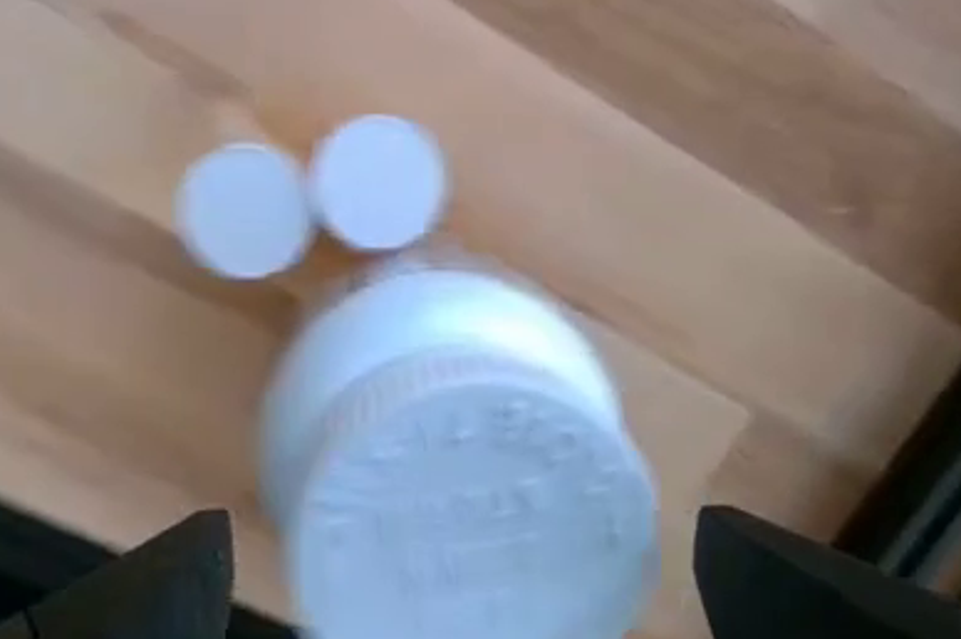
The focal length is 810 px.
> Test: the white cap at pixel (243, 216) width greater than 1 cm?
[a] Yes [b] No
a
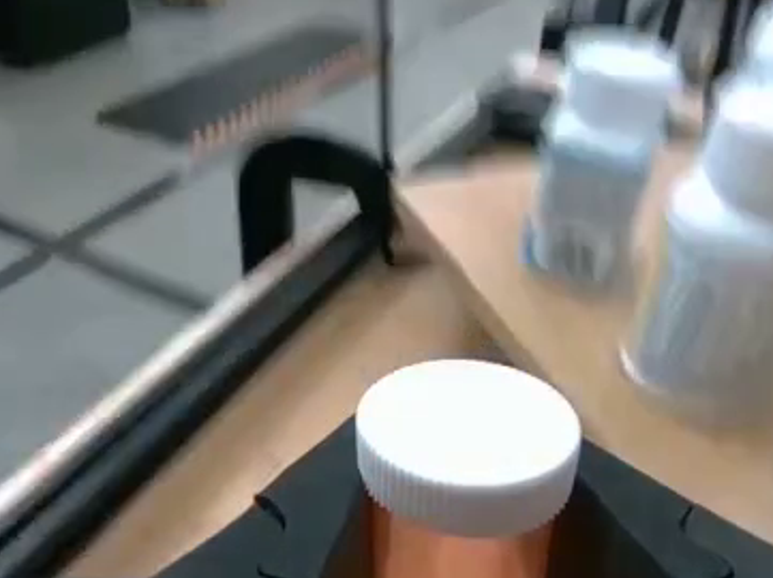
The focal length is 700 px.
> Test: the round white cap at pixel (624, 80) width greater than 6 cm?
[a] No [b] Yes
a
